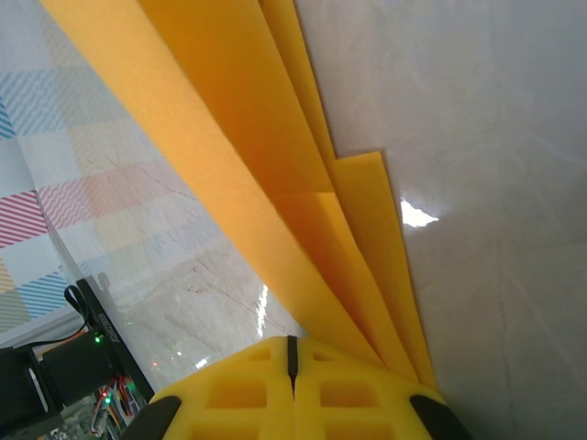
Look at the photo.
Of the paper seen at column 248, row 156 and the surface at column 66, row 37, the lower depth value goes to the paper seen at column 248, row 156.
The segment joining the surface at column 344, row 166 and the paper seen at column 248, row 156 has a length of 2.2 centimetres.
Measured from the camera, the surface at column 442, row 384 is 6.3 centimetres away.
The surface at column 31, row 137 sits 35.7 centimetres from the camera.
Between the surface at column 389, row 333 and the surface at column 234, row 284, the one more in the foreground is the surface at column 389, row 333.
